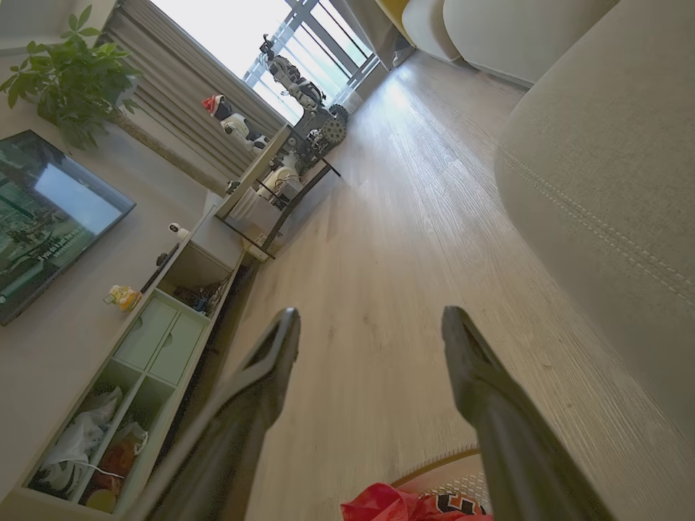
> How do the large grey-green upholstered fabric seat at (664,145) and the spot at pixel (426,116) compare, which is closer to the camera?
large grey-green upholstered fabric seat at (664,145)
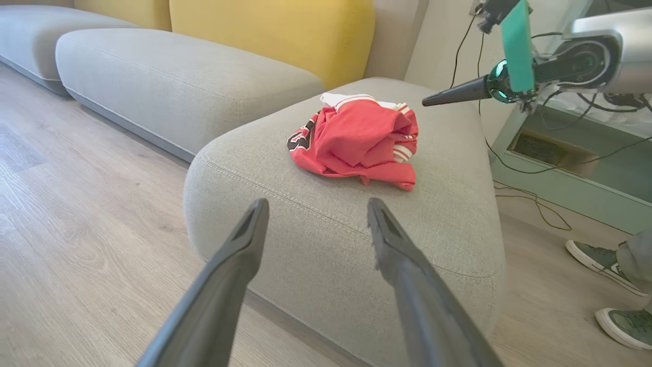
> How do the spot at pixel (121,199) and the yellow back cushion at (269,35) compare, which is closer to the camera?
spot at pixel (121,199)
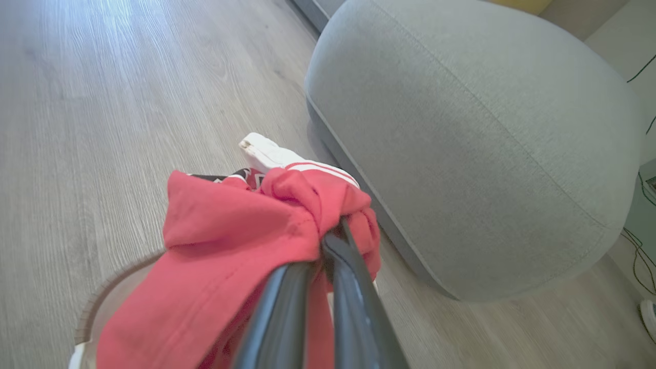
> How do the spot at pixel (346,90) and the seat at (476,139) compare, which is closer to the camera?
seat at (476,139)
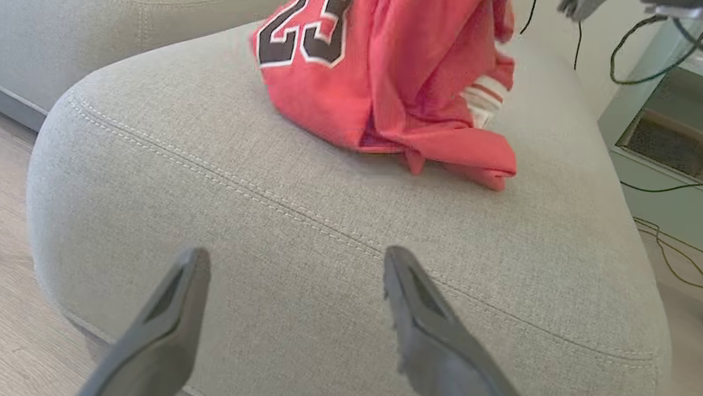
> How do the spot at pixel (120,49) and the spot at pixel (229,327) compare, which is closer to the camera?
spot at pixel (229,327)
